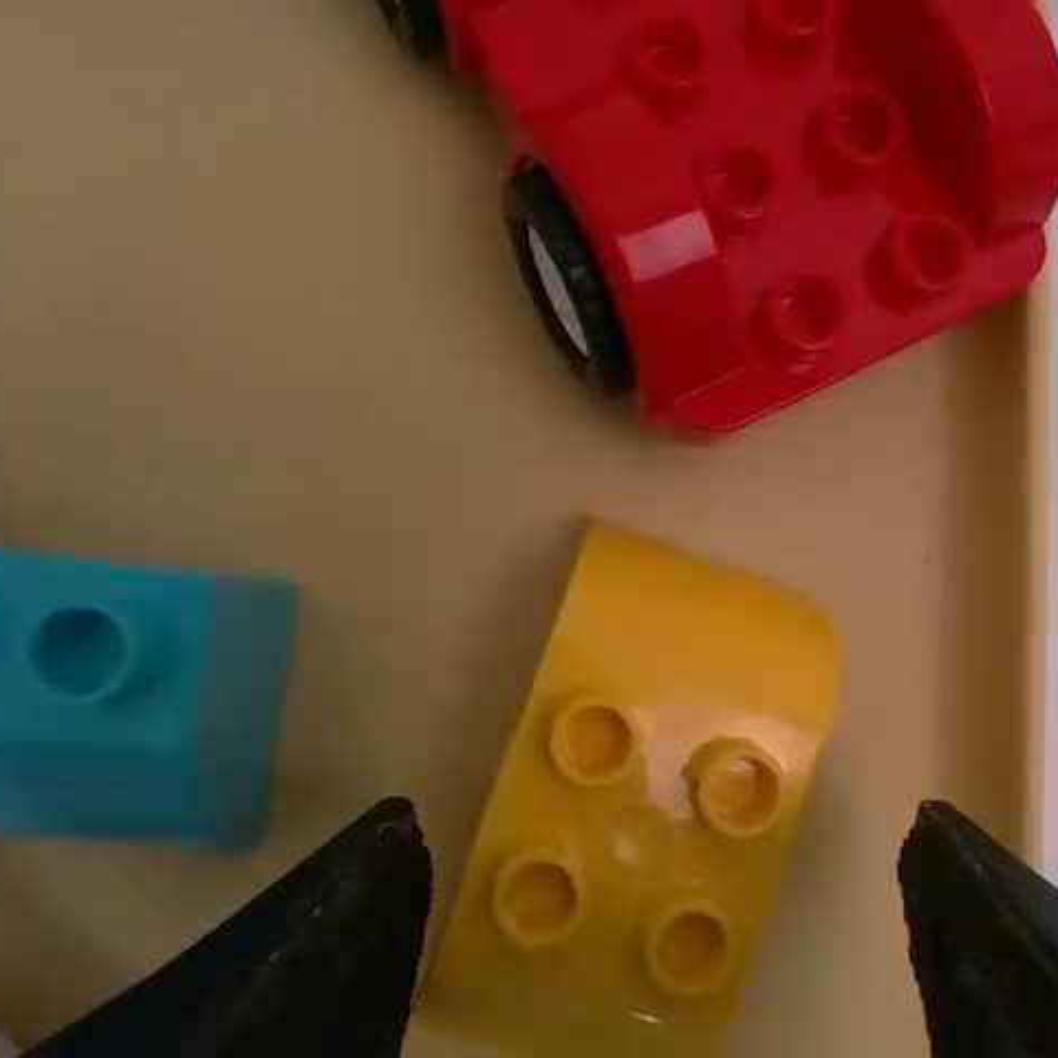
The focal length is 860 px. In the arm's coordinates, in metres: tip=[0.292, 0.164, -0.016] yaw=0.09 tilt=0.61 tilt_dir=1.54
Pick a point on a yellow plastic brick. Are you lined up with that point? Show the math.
Yellow plastic brick: pixel (640, 829)
Going straight down, the gripper lands at: (662, 849)
Gap right in the picture ≈ -0.003 m
Gap up in the picture ≈ 0.002 m
Picture right, in the arm's axes = (cos(yaw), sin(yaw)) = (cos(0.09), sin(0.09)) = (0.996, 0.090)
Picture up, in the arm's axes = (-sin(yaw), cos(yaw)) = (-0.090, 0.996)
Move = gap right * picture right + gap up * picture up = -0.003 * (0.996, 0.090) + 0.002 * (-0.090, 0.996) = (-0.003, 0.002) m
Goal = tip + move = (0.292, 0.164) + (-0.003, 0.002) = (0.289, 0.166) m
Length of the move = sqrt((-0.003)^2 + 0.002^2) = 0.004 m
Lined up (within 0.02 m)? 0.004 < 0.02, so yes
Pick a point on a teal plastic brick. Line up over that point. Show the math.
Teal plastic brick: pixel (120, 695)
Going straight down, the gripper lands at: (662, 849)
Gap right in the picture ≈ -0.050 m
Gap up in the picture ≈ 0.018 m
Picture right, in the arm's axes = (cos(yaw), sin(yaw)) = (cos(0.09), sin(0.09)) = (0.996, 0.090)
Picture up, in the arm's axes = (-sin(yaw), cos(yaw)) = (-0.090, 0.996)
Move = gap right * picture right + gap up * picture up = -0.050 * (0.996, 0.090) + 0.018 * (-0.090, 0.996) = (-0.051, 0.013) m
Goal = tip + move = (0.292, 0.164) + (-0.051, 0.013) = (0.241, 0.177) m
Length of the move = sqrt((-0.051)^2 + 0.013^2) = 0.053 m
Lined up before moving (within 0.02 m)? 0.053 >= 0.02, so no
